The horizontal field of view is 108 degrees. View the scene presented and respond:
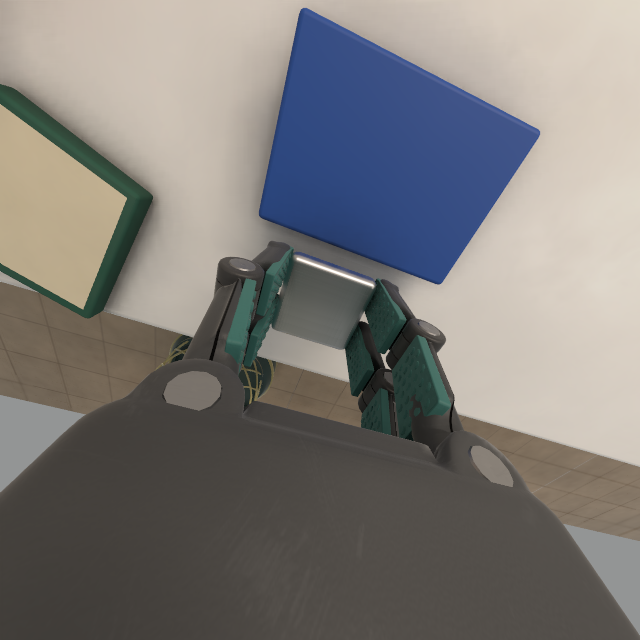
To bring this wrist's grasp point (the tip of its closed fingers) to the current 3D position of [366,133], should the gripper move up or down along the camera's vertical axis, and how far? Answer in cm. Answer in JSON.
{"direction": "up", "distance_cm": 9.3}

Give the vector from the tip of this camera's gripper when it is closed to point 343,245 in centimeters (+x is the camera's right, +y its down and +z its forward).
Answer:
(1.5, -4.4, 2.0)

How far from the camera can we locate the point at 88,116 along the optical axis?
0.150 meters

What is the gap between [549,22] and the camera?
0.406 feet

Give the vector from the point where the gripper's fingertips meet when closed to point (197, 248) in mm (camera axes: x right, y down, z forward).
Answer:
(-100, -55, 61)

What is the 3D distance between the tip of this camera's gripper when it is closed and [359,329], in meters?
0.027

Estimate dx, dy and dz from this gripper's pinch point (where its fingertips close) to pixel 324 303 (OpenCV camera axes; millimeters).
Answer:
(2, -6, 3)

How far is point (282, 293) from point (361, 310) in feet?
0.150

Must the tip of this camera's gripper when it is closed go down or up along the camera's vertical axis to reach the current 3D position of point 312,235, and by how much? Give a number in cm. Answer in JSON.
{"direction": "up", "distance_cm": 5.0}

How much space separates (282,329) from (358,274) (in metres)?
0.055

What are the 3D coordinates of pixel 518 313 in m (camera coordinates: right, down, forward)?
(0.178, -0.006, 0.210)

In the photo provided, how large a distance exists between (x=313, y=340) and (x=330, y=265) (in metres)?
0.048

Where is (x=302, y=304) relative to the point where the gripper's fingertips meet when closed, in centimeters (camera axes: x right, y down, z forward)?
(-1.0, -0.5, 0.3)

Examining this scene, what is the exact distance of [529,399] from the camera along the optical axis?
0.263 meters

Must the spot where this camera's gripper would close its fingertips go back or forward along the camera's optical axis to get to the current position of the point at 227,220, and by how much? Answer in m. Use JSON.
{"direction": "forward", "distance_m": 0.049}

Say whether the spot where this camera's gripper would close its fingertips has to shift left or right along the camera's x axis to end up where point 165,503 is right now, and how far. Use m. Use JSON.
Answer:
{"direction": "left", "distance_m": 0.016}

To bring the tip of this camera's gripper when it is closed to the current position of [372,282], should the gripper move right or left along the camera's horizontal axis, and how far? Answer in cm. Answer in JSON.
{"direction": "right", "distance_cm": 2.8}

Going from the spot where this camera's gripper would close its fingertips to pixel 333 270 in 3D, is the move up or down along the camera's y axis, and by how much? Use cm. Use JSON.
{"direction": "up", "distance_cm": 2.3}

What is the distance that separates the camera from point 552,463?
6.204 ft

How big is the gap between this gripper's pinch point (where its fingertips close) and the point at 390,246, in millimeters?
65
